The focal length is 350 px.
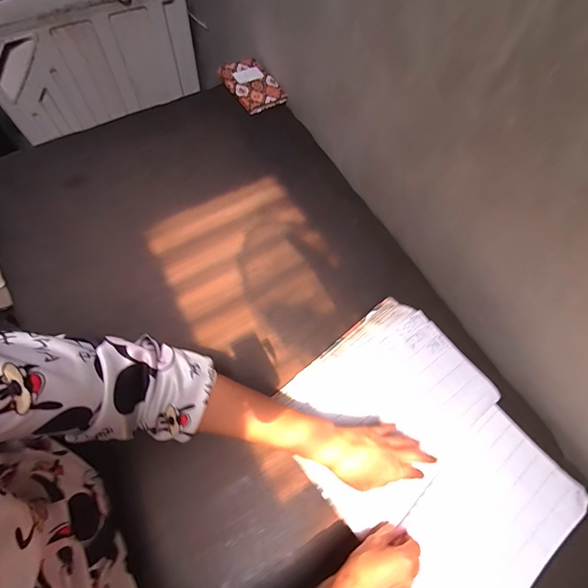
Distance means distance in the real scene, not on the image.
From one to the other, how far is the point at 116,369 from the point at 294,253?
17.39 inches

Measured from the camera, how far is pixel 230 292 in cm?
64.3

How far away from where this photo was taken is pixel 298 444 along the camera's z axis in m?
0.374

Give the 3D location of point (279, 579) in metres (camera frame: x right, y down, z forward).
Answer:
(-0.020, 0.399, 0.486)

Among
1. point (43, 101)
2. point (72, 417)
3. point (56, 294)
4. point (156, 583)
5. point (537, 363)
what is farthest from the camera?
point (43, 101)

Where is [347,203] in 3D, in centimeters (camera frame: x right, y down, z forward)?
(11.3, -19.2, 73.8)

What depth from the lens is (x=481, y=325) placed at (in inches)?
23.91

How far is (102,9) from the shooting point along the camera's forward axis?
30.94 inches

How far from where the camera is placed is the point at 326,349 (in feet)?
1.996

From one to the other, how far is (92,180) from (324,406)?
2.109ft

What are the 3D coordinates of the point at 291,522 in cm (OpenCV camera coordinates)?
(-0.4, 34.0, 51.6)

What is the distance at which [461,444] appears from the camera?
0.543m

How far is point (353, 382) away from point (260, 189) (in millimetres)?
427

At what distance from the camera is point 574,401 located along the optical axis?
0.531 metres

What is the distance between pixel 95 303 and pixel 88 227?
170 mm

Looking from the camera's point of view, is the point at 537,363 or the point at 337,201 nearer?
the point at 537,363

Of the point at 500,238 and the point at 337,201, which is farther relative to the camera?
the point at 337,201

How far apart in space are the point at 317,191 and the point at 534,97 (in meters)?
0.432

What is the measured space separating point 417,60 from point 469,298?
0.380 meters

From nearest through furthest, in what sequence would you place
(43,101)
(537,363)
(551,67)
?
(551,67)
(537,363)
(43,101)

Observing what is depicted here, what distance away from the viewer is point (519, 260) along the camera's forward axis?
505 mm

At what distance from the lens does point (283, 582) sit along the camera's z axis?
1.591ft

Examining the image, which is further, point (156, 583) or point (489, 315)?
point (489, 315)
